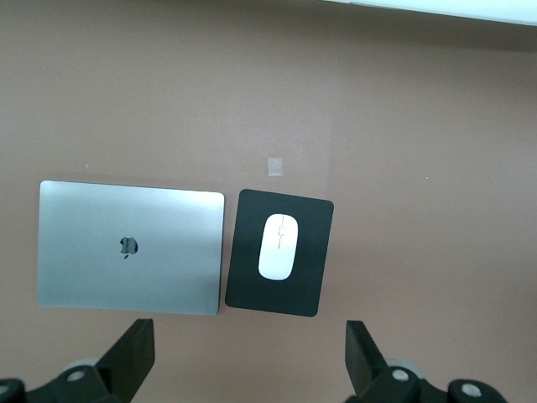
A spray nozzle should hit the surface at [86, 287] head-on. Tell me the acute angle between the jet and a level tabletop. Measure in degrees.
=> Approximately 88 degrees
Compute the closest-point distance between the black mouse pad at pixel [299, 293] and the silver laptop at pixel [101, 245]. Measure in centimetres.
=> Approximately 1.1 cm
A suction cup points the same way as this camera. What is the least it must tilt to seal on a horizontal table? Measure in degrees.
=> Approximately 4 degrees
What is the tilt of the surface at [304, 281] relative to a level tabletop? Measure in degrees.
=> Approximately 0 degrees
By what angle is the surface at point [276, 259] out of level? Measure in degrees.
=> Approximately 0 degrees
